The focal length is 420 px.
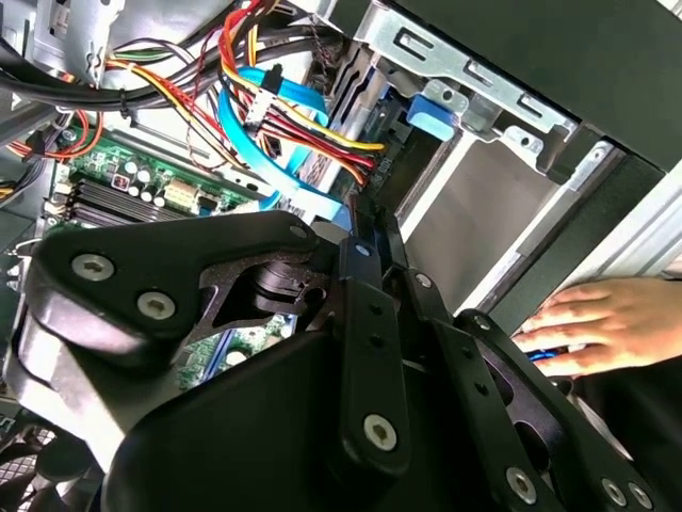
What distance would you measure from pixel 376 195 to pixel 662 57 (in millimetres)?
101

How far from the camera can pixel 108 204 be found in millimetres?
304

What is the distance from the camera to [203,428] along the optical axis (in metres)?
0.061

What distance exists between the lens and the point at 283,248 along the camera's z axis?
0.104 metres

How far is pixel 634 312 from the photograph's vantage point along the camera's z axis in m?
0.386

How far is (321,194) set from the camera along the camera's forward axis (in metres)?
0.163

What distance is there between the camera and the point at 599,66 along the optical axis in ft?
0.425

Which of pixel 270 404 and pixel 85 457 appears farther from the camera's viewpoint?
pixel 85 457

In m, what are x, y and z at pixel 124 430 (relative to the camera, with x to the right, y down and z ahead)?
(-0.033, 0.027, 0.063)

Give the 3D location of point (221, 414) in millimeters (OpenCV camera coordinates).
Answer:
(-18, 25, 65)

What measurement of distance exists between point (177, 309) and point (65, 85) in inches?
8.07

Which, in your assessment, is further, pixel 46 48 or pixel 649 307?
pixel 649 307

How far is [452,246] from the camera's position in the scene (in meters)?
0.254

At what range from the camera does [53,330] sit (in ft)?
0.220

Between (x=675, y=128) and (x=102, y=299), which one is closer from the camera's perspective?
(x=102, y=299)

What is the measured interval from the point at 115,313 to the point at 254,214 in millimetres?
49

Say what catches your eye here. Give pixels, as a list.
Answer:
- blue SATA cable [302, 95]
